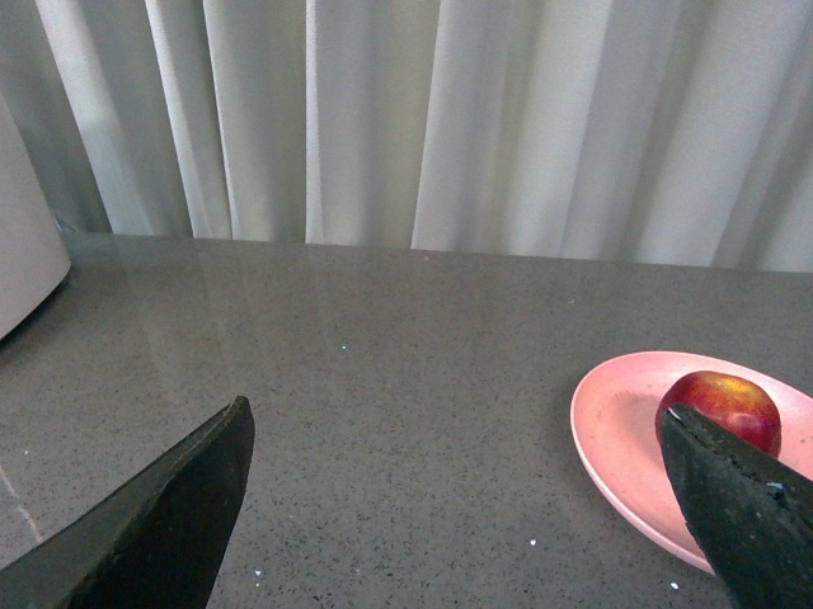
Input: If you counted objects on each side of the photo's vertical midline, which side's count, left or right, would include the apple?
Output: right
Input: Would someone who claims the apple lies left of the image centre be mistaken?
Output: yes
